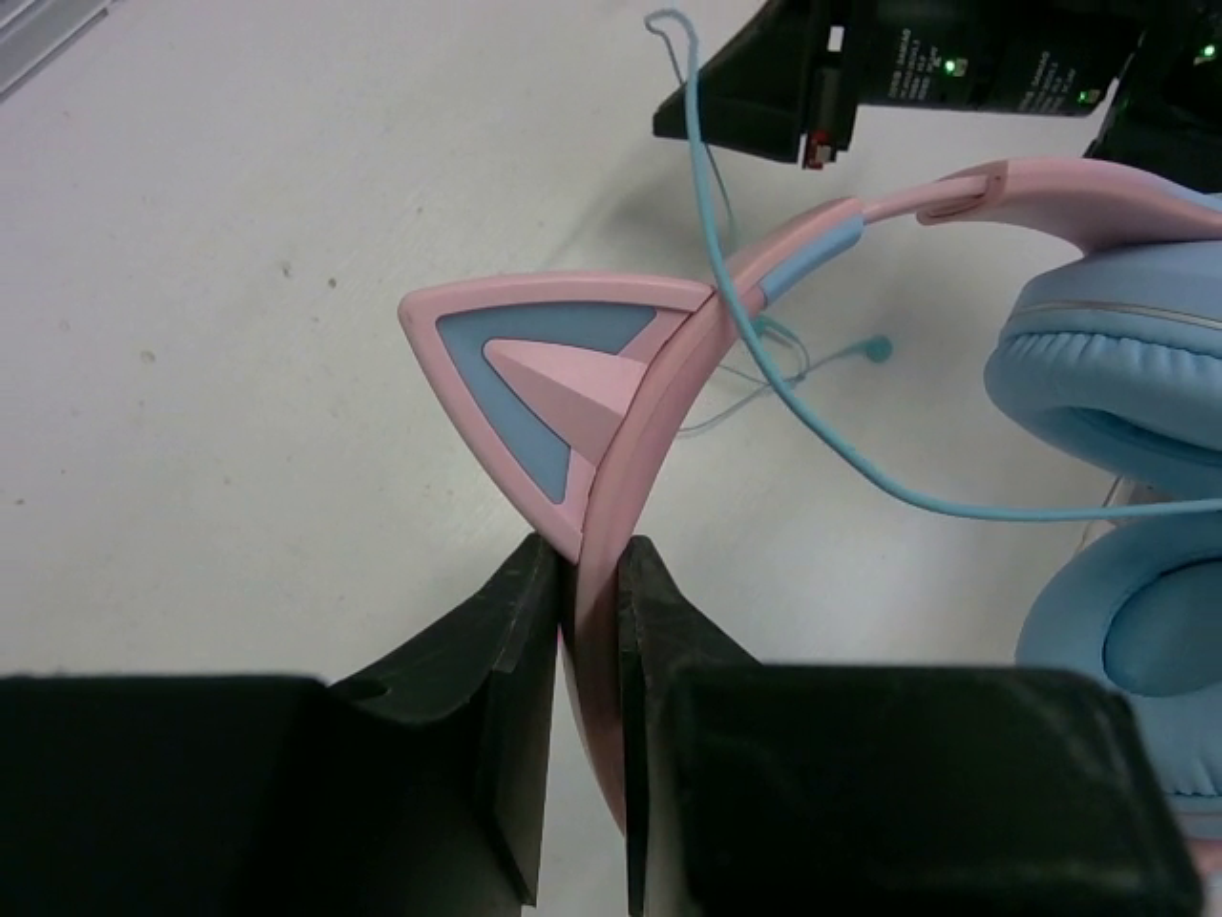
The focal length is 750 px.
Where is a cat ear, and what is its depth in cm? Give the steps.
Pixel: (554, 373)
Edge pixels: (404, 302), (625, 415)
Size in pixels = √((625 − 404)² + (415 − 302)²) = 248 px
Physical size ≈ 4.2 cm
Depth = focal length × physical size ÷ size in pixels = 750 × 4.2 ÷ 248 = 12.7 cm
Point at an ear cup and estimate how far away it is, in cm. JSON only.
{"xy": [1127, 373], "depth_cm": 15.0}
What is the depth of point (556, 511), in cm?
13.1
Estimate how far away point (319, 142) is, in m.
0.46
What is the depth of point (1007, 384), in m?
0.17
